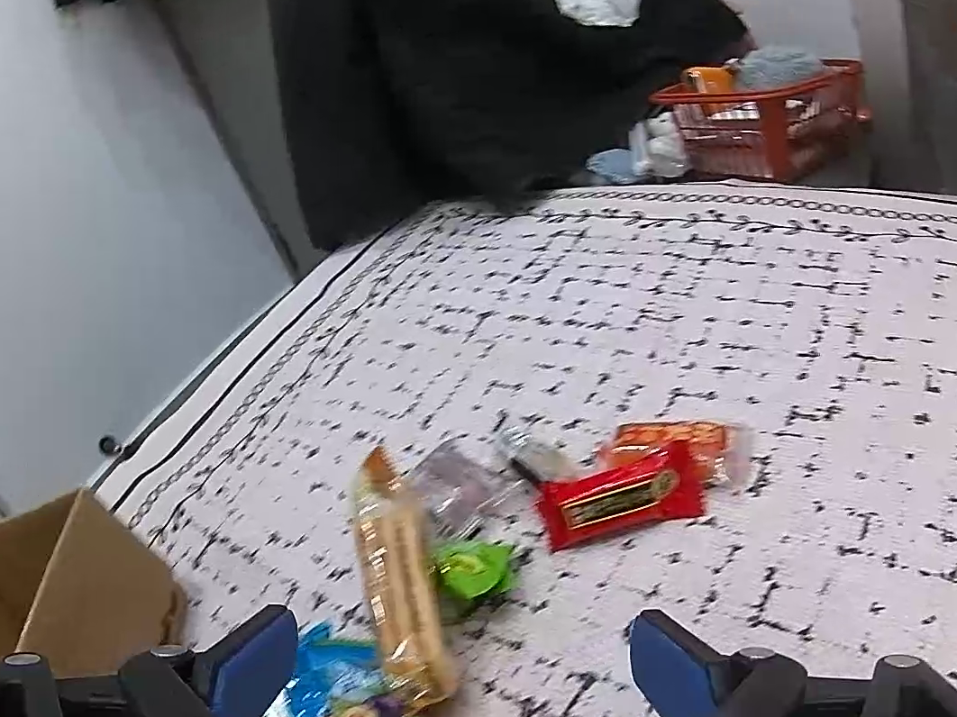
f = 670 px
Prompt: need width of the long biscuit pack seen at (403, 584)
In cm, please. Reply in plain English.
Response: The long biscuit pack seen at (403, 584) is roughly 2.8 centimetres across.

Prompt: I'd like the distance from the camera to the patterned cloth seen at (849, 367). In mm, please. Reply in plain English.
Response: The depth of the patterned cloth seen at (849, 367) is 286 millimetres.

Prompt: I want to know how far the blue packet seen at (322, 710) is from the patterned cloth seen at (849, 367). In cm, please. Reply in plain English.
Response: The real-world distance between the blue packet seen at (322, 710) and the patterned cloth seen at (849, 367) is approximately 28.6 centimetres.

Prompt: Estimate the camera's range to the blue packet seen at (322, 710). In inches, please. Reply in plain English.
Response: In camera coordinates, the blue packet seen at (322, 710) has a depth of 10.0 inches.

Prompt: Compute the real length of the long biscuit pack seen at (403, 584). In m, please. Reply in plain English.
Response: Physically, the long biscuit pack seen at (403, 584) is about 0.102 metres in length.

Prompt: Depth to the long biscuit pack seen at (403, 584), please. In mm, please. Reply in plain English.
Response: The long biscuit pack seen at (403, 584) is at a depth of 240 millimetres.

